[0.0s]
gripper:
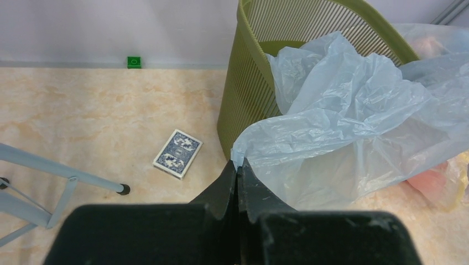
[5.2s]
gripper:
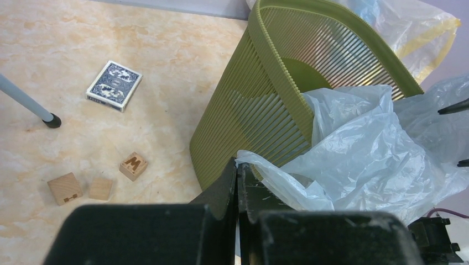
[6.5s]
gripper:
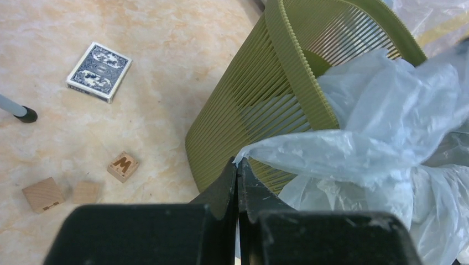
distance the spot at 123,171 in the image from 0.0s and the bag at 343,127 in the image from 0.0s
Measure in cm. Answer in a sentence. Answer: The real-world distance between the spot at 123,171 in the image from 0.0s and the bag at 343,127 in the image from 0.0s is approximately 41.4 centimeters.
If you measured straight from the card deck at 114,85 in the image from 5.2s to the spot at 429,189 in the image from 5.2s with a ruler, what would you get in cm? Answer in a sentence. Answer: Taking depth into account, the card deck at 114,85 in the image from 5.2s and the spot at 429,189 in the image from 5.2s are 46.8 centimeters apart.
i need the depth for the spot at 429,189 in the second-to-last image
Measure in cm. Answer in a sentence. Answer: The spot at 429,189 in the second-to-last image lies at roughly 17.9 centimeters from the camera.
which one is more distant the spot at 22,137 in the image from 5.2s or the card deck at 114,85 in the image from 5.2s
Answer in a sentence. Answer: Between the spot at 22,137 in the image from 5.2s and the card deck at 114,85 in the image from 5.2s, the one lying at greater depth is the card deck at 114,85 in the image from 5.2s.
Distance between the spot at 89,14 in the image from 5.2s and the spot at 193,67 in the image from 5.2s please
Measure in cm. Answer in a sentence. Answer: The 3D distance between the spot at 89,14 in the image from 5.2s and the spot at 193,67 in the image from 5.2s comes to 24.1 centimeters.
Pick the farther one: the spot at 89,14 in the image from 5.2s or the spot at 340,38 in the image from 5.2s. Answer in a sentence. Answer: For the spot at 89,14 in the image from 5.2s versus the spot at 340,38 in the image from 5.2s, the deeper object is the spot at 89,14 in the image from 5.2s.
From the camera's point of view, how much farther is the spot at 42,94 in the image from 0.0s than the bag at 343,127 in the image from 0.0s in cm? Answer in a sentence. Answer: The depth offset of the spot at 42,94 in the image from 0.0s relative to the bag at 343,127 in the image from 0.0s is 31.8 centimeters.
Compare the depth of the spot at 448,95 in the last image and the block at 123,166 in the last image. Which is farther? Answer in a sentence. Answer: Of the two, the spot at 448,95 in the last image and the block at 123,166 in the last image, the farther is the block at 123,166 in the last image.
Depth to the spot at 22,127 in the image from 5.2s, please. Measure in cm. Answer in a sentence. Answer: The spot at 22,127 in the image from 5.2s appears at a camera distance of 35.4 centimeters.
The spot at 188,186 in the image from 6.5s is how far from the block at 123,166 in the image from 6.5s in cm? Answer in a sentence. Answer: Going straight from the block at 123,166 in the image from 6.5s to the spot at 188,186 in the image from 6.5s covers 10.9 centimeters.
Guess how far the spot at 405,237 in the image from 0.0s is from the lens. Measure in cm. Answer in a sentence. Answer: Seen from the camera, the spot at 405,237 in the image from 0.0s lies at a depth of 3.1 centimeters.
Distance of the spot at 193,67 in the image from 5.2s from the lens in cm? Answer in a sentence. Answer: The spot at 193,67 in the image from 5.2s has a depth from the camera of 56.9 centimeters.
